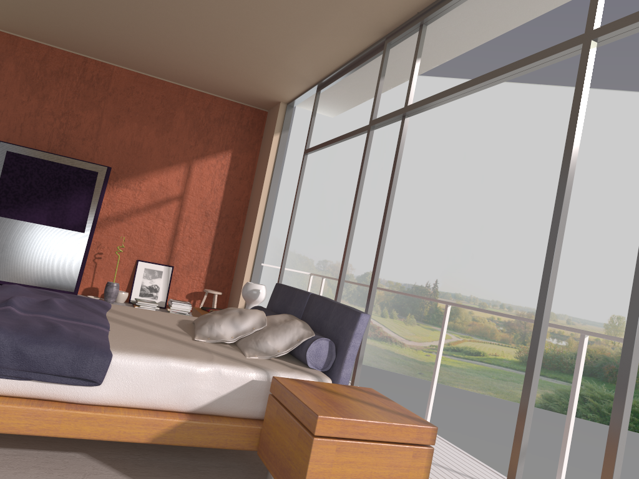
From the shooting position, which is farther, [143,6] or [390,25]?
[143,6]

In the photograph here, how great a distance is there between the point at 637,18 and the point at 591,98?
22.2m

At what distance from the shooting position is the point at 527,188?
874 inches

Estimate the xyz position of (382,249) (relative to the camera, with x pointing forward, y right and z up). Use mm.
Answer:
(4047, 463, -71)

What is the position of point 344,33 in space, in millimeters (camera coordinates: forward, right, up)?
(4732, 216, 1764)

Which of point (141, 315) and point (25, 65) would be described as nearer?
point (141, 315)

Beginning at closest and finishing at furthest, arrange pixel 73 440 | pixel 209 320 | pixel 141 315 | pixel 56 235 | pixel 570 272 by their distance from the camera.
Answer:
pixel 73 440
pixel 209 320
pixel 141 315
pixel 56 235
pixel 570 272

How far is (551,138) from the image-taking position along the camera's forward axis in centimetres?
2215

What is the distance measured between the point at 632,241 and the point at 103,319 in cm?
2183

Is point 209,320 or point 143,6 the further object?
point 143,6

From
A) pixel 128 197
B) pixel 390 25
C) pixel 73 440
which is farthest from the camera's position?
pixel 128 197

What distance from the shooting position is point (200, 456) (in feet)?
9.93

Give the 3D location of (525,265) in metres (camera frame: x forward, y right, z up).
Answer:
(21.89, 8.13, -1.02)

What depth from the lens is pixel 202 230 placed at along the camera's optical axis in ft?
24.0

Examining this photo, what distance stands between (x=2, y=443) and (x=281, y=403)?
54.3 inches

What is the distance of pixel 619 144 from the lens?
70.1 ft

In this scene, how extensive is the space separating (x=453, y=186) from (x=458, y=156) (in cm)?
131

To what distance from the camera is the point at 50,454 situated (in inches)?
105

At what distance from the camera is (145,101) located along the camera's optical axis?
7.04 m

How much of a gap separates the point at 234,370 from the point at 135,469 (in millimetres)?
662

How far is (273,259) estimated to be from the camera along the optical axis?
25164 mm

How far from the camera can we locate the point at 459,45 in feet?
14.9

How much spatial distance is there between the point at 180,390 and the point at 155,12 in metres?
3.81
